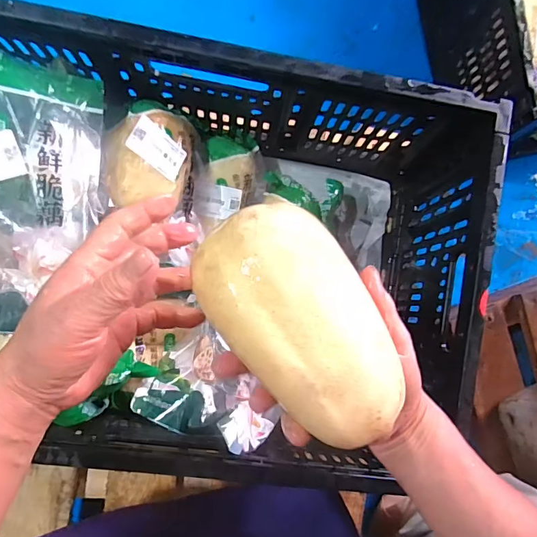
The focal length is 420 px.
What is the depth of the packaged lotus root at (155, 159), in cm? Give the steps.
Edge pixels: (139, 102), (188, 215)
True span ≈ 13.8 cm
Span in the image = sqrt((188 - 139)^2 + (215 - 102)^2) = 123 px
Depth = focal length * true span / span in the image = 420 * 13.8 / 123 = 47.1 cm
